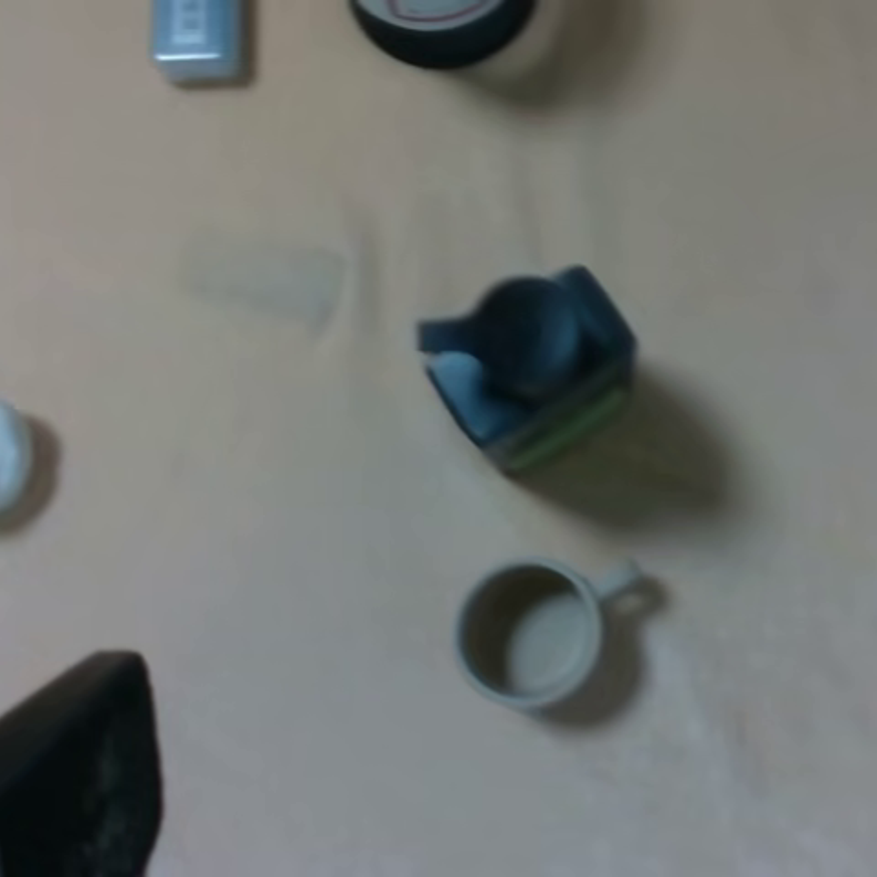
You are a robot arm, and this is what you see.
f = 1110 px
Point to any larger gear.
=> I can't tell, because I don't see any larger gear.
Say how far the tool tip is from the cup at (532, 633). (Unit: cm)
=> 31.6 centimetres
